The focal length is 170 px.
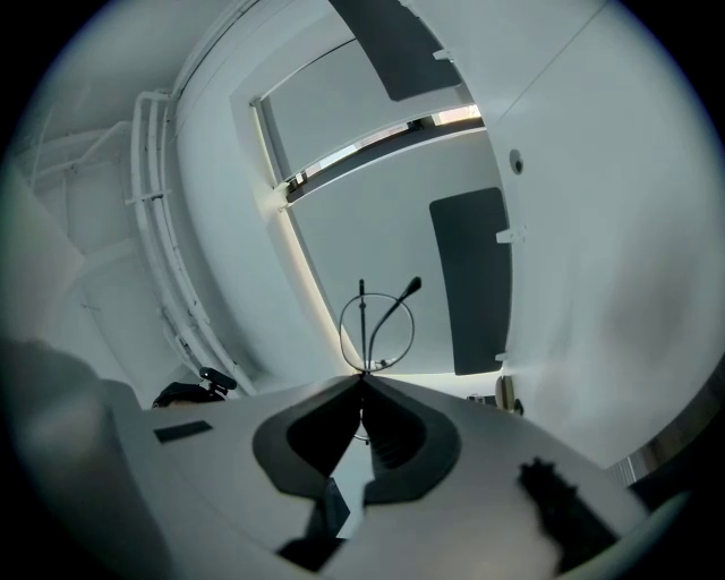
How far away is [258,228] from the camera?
2.675 ft

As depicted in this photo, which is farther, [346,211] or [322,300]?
[322,300]

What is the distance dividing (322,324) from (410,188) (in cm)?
88.8

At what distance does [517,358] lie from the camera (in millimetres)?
520

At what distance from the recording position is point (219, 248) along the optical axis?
104.3 centimetres

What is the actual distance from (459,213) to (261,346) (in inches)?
66.56

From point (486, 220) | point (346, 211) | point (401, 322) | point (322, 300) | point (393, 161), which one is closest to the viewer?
point (486, 220)

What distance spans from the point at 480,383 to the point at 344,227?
114.3 centimetres

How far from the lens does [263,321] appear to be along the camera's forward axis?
116.0cm

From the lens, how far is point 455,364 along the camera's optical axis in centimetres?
75.0

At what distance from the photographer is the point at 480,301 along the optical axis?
58.8 cm

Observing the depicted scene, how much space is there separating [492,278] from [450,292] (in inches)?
6.50

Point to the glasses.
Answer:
(377,330)

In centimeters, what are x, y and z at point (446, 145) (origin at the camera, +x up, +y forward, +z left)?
(56.3, 52.0, -32.6)

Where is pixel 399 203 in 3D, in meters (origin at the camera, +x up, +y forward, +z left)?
(0.359, 0.674, -0.148)

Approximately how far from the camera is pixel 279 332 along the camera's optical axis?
113.5 centimetres

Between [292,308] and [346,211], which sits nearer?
[346,211]

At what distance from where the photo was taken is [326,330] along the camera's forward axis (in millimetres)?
1071
